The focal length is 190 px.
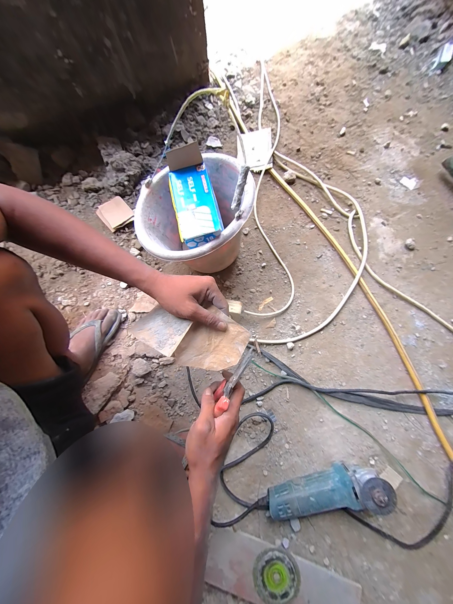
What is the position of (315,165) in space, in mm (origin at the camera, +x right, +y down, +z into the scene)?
(319, -490, 691)

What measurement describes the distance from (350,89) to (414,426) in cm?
120.2

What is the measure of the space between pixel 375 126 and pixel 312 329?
0.810 meters

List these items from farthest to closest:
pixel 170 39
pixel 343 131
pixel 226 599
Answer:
pixel 343 131
pixel 170 39
pixel 226 599

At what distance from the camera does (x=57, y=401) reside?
1.113 feet

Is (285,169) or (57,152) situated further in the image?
(57,152)

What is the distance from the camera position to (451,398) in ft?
1.675

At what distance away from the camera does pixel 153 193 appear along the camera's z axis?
1.611 feet

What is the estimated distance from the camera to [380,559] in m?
0.450

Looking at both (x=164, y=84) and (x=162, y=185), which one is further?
(x=164, y=84)

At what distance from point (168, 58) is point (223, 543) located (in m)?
1.442

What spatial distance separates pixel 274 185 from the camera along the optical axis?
2.188ft

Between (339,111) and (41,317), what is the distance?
3.749ft

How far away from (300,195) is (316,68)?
24.31 inches

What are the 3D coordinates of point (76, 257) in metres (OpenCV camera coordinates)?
(-0.223, -0.066, 0.287)

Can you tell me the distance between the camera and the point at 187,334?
0.295m

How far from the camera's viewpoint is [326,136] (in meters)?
0.718

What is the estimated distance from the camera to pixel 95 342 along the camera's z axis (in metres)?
0.547

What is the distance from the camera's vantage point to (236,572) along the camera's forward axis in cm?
45.1

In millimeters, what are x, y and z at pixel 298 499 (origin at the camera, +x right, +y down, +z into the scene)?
(161, 444, 434)

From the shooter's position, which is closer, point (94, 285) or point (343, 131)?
point (94, 285)

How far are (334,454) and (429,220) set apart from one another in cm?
75.6

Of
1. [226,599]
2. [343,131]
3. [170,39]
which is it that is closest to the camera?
[226,599]
